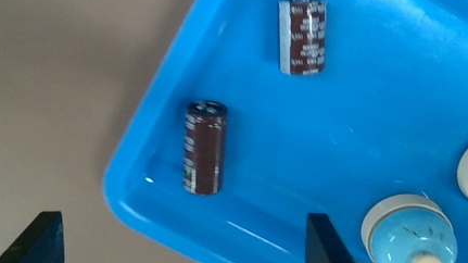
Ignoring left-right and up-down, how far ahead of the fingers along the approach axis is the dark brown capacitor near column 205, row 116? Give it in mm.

115 millimeters

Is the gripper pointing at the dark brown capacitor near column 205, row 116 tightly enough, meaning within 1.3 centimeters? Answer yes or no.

no

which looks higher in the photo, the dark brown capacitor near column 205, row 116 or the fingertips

the dark brown capacitor near column 205, row 116

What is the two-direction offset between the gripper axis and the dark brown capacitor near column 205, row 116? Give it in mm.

right: 7 millimeters, then up: 26 millimeters

